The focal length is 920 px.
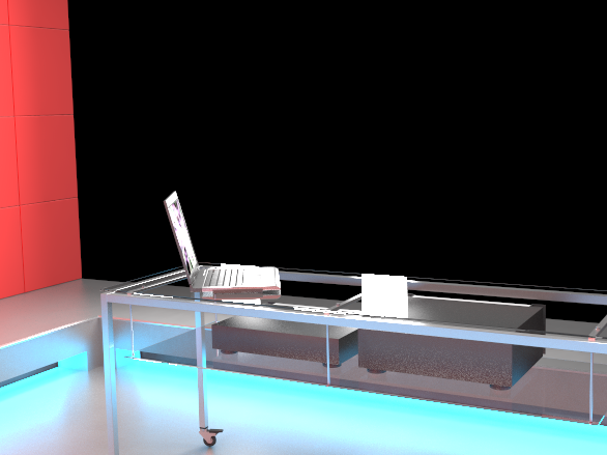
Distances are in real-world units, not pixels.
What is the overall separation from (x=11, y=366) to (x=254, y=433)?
46.5 inches

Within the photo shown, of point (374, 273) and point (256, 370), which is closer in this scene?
point (256, 370)

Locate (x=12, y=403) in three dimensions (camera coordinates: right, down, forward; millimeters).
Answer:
(-1266, 770, 3917)

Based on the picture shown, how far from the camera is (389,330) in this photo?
242 cm

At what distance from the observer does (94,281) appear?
5.43 metres

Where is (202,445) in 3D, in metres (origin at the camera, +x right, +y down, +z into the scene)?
(-0.38, 0.81, 3.42)

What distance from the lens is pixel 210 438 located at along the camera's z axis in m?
3.39

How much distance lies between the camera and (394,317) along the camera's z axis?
2408mm

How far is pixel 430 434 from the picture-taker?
11.6 feet

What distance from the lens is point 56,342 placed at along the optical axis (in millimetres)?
4203

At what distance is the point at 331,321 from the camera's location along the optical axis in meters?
2.49

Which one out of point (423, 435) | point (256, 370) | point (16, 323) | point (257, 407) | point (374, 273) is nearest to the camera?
point (256, 370)

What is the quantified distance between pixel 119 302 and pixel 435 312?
0.99 meters

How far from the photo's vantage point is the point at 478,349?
2479mm

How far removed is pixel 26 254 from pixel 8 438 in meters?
1.80

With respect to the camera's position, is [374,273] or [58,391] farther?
[374,273]

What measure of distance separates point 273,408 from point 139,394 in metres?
0.64

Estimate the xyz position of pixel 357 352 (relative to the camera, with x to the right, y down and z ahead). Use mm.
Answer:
(161, 376, 2790)

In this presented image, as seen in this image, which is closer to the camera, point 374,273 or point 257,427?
point 257,427

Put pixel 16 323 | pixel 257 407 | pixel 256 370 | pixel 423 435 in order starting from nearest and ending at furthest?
1. pixel 256 370
2. pixel 423 435
3. pixel 257 407
4. pixel 16 323

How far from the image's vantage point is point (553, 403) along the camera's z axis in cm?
237

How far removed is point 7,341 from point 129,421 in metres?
0.74

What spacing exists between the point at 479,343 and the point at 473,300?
6.5 inches
